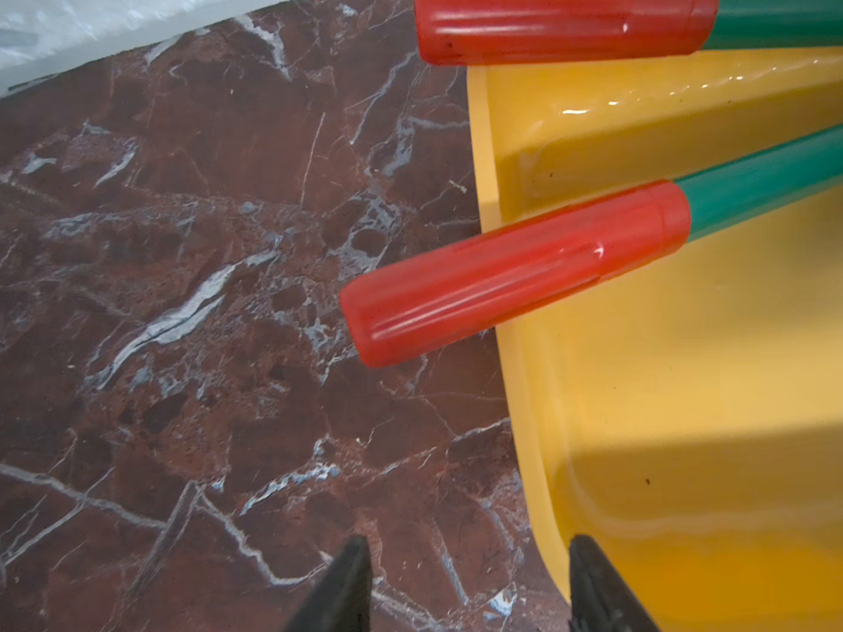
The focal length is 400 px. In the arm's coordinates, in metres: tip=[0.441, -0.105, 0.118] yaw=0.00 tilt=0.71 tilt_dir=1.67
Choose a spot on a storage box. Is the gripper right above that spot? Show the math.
Storage box: at (482, 130)
Where the gripper would land: (488, 493)
Gap right in the picture ≈ 0.003 m
Gap up in the picture ≈ 0.133 m
Picture right, in the arm's axes = (cos(yaw), sin(yaw)) = (cos(0.00), sin(0.00)) = (1.000, 0.000)
Picture up, in the arm's axes = (-sin(yaw), cos(yaw)) = (0.000, 1.000)
Move = gap right * picture right + gap up * picture up = 0.003 * (1.000, 0.000) + 0.133 * (0.000, 1.000) = (0.003, 0.133) m
Target = tip + move = (0.441, -0.105) + (0.003, 0.133) = (0.444, 0.028) m
Distance to move = sqrt(0.003^2 + 0.133^2) = 0.133 m
Lined up (within 0.02 m)? 0.133 >= 0.02, so no
